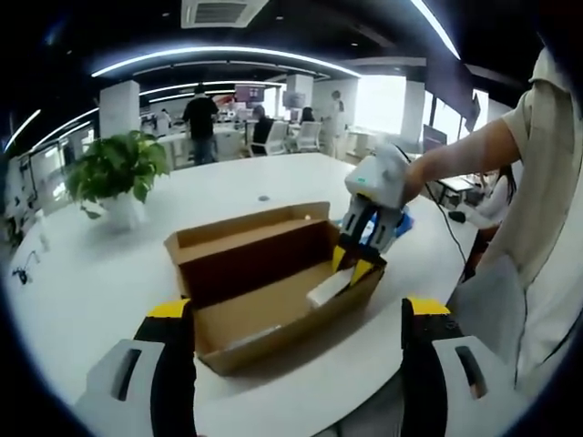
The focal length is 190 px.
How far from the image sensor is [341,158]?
423.5cm

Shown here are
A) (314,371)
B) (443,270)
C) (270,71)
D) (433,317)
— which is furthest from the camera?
(270,71)

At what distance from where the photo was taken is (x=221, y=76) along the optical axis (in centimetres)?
468.6

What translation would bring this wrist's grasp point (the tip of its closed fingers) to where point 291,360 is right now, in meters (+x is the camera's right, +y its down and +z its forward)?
(-0.008, 0.150, 0.091)

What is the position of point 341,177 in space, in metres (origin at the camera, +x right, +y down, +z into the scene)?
(0.210, -0.196, 0.918)

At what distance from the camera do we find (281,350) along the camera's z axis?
224mm

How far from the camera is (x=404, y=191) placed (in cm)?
24.5

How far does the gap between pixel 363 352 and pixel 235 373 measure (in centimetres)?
18.6

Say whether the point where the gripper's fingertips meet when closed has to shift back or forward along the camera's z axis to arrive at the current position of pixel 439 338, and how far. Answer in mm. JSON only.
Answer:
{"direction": "back", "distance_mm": 66}

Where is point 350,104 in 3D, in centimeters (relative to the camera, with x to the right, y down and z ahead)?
(155.7, -339.1, 493.5)

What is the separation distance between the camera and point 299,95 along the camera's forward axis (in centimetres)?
339.5

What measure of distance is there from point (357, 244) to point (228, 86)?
22.531 feet

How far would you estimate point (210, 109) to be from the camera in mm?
2237

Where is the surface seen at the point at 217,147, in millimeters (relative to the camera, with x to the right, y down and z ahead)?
(-1315, -1134, 2782)

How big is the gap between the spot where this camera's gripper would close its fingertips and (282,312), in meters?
0.192

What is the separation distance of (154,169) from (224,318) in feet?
1.600

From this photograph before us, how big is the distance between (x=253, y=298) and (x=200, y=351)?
161 mm

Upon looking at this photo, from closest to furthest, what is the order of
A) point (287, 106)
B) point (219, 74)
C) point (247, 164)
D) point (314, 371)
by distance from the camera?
point (314, 371)
point (247, 164)
point (287, 106)
point (219, 74)

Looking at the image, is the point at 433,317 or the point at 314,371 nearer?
the point at 433,317

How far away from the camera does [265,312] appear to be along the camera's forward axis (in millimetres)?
281

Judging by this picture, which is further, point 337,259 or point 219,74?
point 219,74

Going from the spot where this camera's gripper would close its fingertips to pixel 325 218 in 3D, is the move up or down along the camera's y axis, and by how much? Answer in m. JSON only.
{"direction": "up", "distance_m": 0.047}

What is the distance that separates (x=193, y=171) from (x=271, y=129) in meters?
1.873

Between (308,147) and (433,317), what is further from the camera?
(308,147)

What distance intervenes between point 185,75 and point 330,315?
669.3 cm

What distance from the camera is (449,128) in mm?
2949

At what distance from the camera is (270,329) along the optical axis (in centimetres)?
25.6
